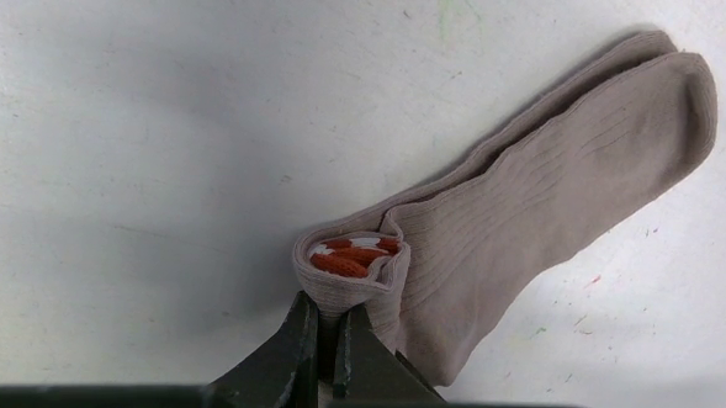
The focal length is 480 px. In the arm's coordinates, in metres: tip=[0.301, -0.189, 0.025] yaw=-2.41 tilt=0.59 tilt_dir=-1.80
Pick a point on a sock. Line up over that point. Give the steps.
Sock: at (605, 142)
Going straight down, the gripper lands at: (313, 275)
Offset right in the picture ≈ 0.122 m
Offset up in the picture ≈ 0.030 m
Picture right, in the arm's axes = (cos(yaw), sin(yaw)) = (cos(-2.41), sin(-2.41)) = (-0.744, -0.668)
Picture up, in the arm's axes = (-sin(yaw), cos(yaw)) = (0.668, -0.744)
Move = offset right * picture right + offset up * picture up = 0.122 * (-0.744, -0.668) + 0.030 * (0.668, -0.744) = (-0.071, -0.104) m
Target = tip + move = (0.301, -0.189) + (-0.071, -0.104) = (0.230, -0.293) m
Length of the move = sqrt((-0.071)^2 + (-0.104)^2) = 0.126 m
Lined up already (within 0.02 m)? 0.126 >= 0.02, so no
